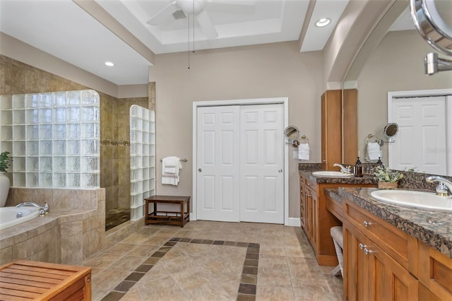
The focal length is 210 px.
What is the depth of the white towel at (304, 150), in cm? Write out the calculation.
Endpoints: (303, 143), (303, 160)
Actual span: about 26.0 cm
Span in pixels = 160 - 143 = 17 px
Depth = focal length * actual span / span in pixels = 210 * 26.0 / 17 = 321.2 cm
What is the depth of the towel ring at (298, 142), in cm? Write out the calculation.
Endpoints: (291, 143), (308, 139)
Actual span: about 27.9 cm
Span in pixels = sqrt((308 - 291)^2 + (143 - 139)^2) = 17 px
Depth = focal length * actual span / span in pixels = 210 * 27.9 / 17 = 344.6 cm
